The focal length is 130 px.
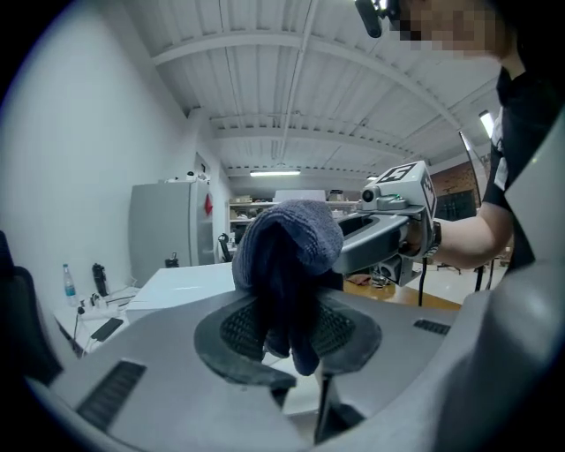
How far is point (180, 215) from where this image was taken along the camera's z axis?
748 mm

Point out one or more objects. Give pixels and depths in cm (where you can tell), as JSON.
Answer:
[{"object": "steel fridge", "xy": [163, 226], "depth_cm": 70.8}, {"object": "cloth", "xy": [292, 248]}]

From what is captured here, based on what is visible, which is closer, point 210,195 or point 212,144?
point 210,195

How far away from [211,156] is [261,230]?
239.8 cm

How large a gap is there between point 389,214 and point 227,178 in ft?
13.249

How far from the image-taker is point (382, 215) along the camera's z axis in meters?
0.137

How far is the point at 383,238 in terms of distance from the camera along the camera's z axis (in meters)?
0.102

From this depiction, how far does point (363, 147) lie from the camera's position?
7.674ft

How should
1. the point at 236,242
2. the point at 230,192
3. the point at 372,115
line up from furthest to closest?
the point at 230,192 > the point at 236,242 > the point at 372,115

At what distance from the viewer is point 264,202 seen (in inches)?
137.58

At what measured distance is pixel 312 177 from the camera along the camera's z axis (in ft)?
13.233

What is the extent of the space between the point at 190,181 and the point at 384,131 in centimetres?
321.7

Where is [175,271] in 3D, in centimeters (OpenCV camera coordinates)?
(-36.6, 17.0, 36.1)

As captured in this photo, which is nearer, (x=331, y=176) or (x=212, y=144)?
(x=212, y=144)

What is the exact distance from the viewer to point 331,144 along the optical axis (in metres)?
2.573

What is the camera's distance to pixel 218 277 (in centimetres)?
33.9

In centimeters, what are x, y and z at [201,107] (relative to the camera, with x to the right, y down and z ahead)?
(-118.2, -164.4, 138.5)

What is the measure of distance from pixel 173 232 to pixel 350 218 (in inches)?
38.91
